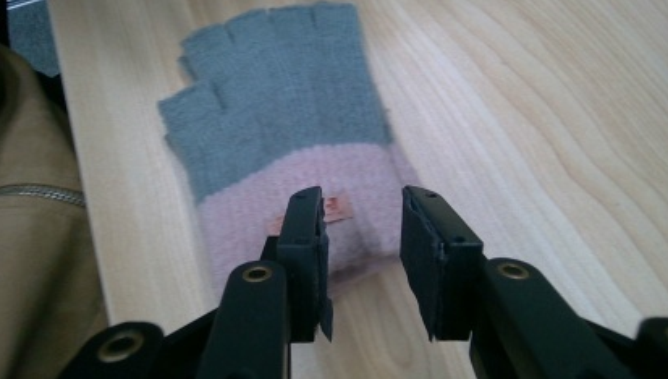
What's the range from the camera to the pink cuff located at x=288, y=182? Roughly 157 mm.
What distance separates the point at x=91, y=208 from the pink cuff located at x=288, y=182? Looks like 104 mm.
Estimate how far from the lens the point at x=91, y=208 is. Somewhere near 175 mm.
130 mm — is the point at x=303, y=128 closer than that to the camera? No
Compare the depth of the point at x=346, y=140 and the point at x=139, y=70; which is closer to the camera? It looks like the point at x=346, y=140 is nearer.
For this image, determine the depth of the point at x=39, y=295. 177 mm, roughly.
